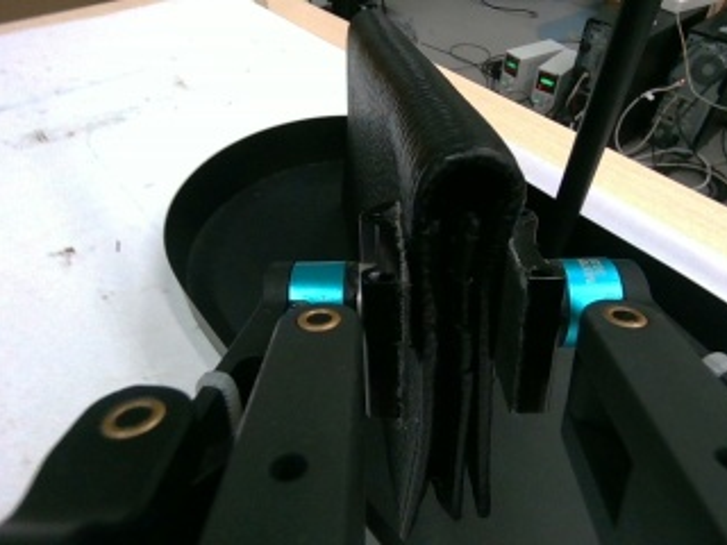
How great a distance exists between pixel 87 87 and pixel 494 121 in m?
0.293

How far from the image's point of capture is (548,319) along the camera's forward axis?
3.28 inches

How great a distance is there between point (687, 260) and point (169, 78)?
369mm

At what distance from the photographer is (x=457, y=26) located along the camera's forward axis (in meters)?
2.087

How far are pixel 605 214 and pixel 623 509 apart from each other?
9.73 inches

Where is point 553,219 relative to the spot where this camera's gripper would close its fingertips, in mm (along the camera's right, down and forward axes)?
(65, -30, 98)

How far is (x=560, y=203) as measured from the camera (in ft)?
0.662

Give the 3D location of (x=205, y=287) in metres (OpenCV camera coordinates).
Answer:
(-0.071, 0.007, 0.232)

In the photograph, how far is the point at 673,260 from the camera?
0.813ft

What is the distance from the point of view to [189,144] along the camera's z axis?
317 millimetres

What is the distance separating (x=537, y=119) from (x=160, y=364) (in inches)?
11.61

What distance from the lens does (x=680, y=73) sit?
1.278m

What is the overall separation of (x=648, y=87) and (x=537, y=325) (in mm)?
1521

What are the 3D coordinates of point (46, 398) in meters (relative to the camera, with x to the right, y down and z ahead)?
(-0.120, 0.048, 0.197)

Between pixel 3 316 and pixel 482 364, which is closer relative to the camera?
pixel 482 364

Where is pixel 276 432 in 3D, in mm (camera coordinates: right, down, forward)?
(-9, 18, 55)

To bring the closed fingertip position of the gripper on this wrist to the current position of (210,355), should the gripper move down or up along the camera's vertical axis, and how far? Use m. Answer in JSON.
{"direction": "down", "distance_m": 0.027}

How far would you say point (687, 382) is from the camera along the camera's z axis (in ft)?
0.189

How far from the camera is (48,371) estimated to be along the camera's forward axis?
205mm

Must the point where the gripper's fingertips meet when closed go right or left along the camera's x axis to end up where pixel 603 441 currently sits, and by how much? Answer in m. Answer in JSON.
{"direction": "right", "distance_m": 0.018}

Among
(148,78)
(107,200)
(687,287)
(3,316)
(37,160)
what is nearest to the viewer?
(687,287)

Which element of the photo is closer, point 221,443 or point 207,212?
point 221,443

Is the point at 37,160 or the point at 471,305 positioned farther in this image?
the point at 37,160

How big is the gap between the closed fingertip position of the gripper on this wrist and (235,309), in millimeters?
134

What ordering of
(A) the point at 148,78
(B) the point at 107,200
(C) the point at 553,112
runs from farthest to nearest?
(C) the point at 553,112
(A) the point at 148,78
(B) the point at 107,200

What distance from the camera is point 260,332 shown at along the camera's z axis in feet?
0.274

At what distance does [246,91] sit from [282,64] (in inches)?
1.99
